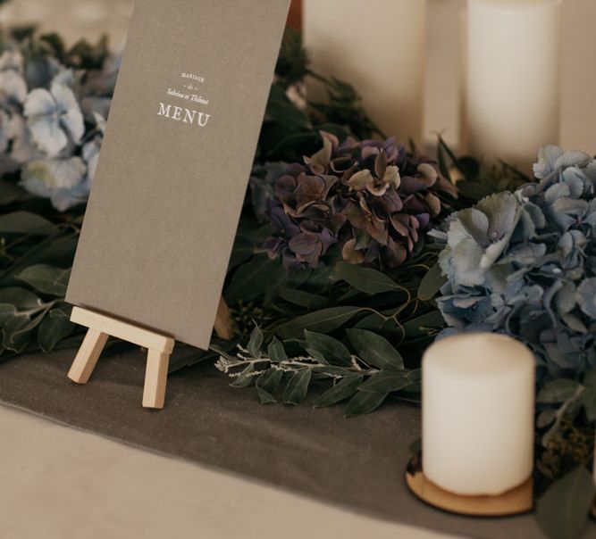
Can you estimate how long the white pillar candle located at [478, 413] is?
a: 6 cm
b: 3 cm
c: 5 cm
d: 9 cm
d
how wide would u say the white pillar candle located at [478, 413] is
a: 3 cm
b: 6 cm
b
Next, the distance between the easel leg located at [155, 379] and the green eucalyptus leaf located at [317, 321].
a: 5 cm
b: 11 cm
b
Who's closer to the camera, the white pillar candle located at [478, 413] or the leaf cluster located at [323, 368]?
a: the white pillar candle
b: the leaf cluster
a
